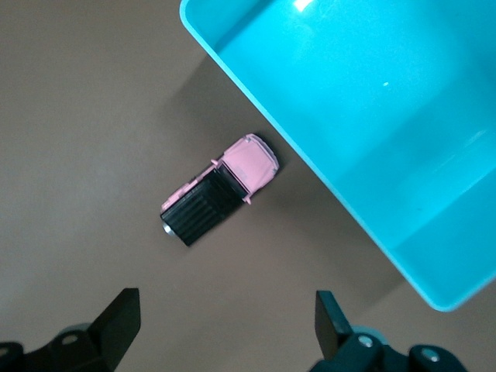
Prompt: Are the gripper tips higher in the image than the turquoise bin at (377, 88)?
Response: No.

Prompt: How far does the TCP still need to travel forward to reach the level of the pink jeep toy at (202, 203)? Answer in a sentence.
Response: Only counting the approach direction, the pink jeep toy at (202, 203) is forward of the fingertip plane by 0.121 m.

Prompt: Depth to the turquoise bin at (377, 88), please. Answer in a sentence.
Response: The turquoise bin at (377, 88) appears at a camera distance of 0.310 m.

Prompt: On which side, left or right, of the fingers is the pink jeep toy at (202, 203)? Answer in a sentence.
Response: Compared with the jaws, the pink jeep toy at (202, 203) is off to the left.

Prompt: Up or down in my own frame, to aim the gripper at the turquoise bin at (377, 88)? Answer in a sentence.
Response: In the gripper's frame, the vertical direction toward the turquoise bin at (377, 88) is up.

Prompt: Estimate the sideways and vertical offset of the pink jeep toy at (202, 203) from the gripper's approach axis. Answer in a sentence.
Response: The sideways and vertical offset from the gripper's axis to the pink jeep toy at (202, 203) is 0.032 m to the left and 0.031 m up.

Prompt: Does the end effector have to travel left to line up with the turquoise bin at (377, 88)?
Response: no

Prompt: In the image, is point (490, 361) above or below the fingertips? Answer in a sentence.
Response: Point (490, 361) appears below the fingertips in the image.

